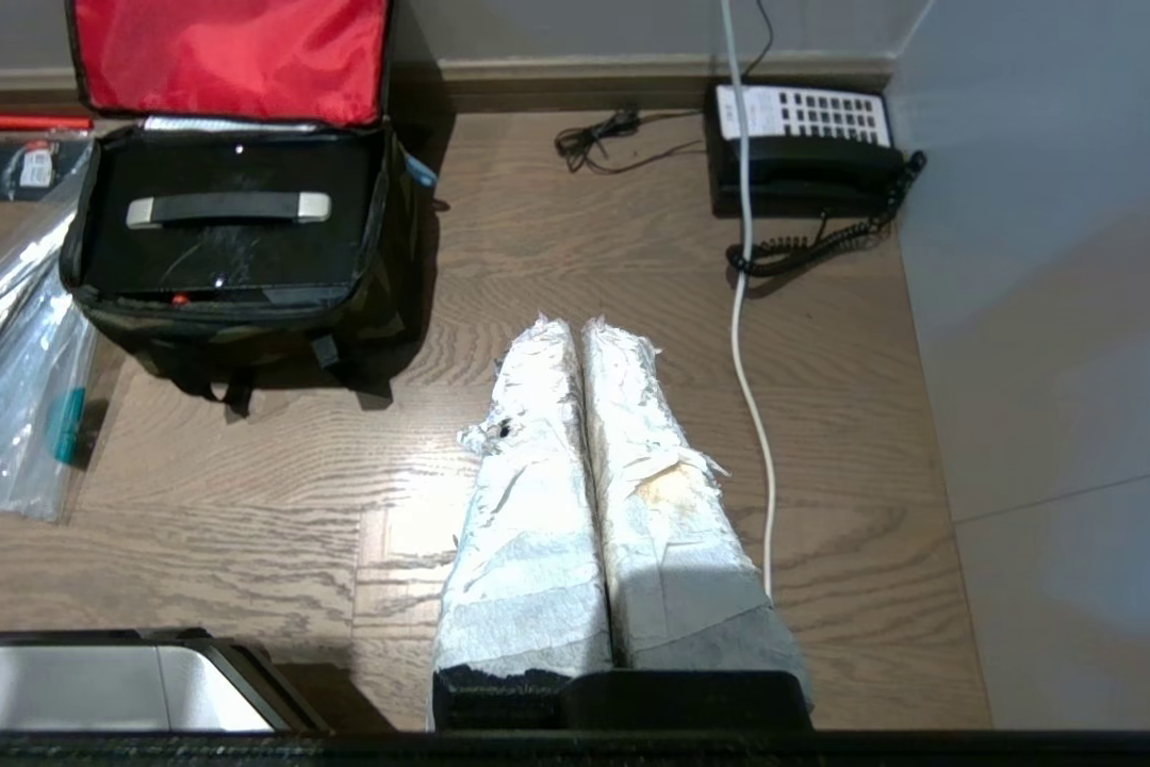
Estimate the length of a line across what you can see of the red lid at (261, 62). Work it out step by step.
Physical span ≈ 31.7 cm
Endpoints: (76, 62), (381, 62)
Span in pixels = 381 − 76 = 305 px
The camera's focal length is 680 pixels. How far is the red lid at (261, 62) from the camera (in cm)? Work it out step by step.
Distance = focal length × physical span / span in pixels = 680 × 31.7 / 305 = 70.7 cm
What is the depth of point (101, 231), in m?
0.673
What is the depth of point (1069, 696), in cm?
53.9
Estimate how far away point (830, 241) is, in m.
0.794
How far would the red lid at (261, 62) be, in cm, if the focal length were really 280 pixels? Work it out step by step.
Distance = focal length × physical span / span in pixels = 280 × 31.7 / 305 = 29.1 cm
